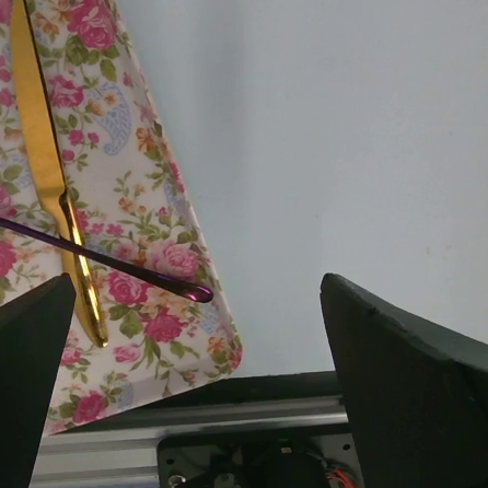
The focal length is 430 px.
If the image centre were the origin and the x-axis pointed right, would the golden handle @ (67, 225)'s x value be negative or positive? negative
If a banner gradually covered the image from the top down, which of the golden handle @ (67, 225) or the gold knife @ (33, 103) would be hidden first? the gold knife
